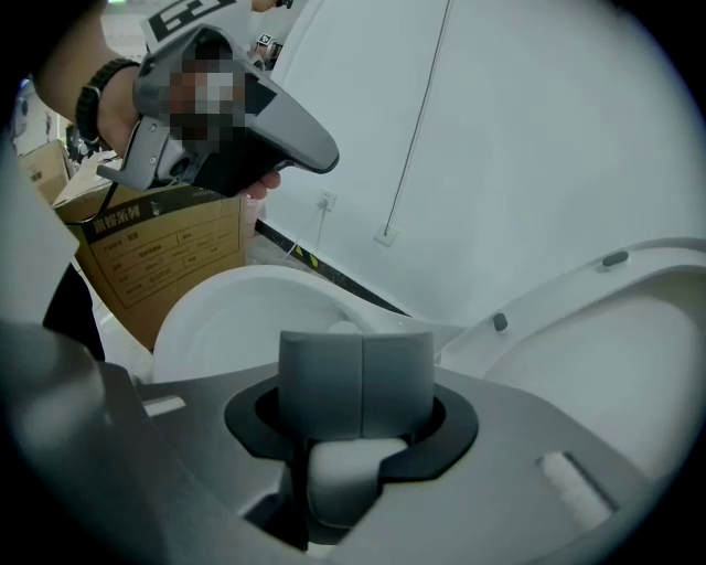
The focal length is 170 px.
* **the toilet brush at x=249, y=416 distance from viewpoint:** toilet brush not found
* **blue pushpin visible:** no
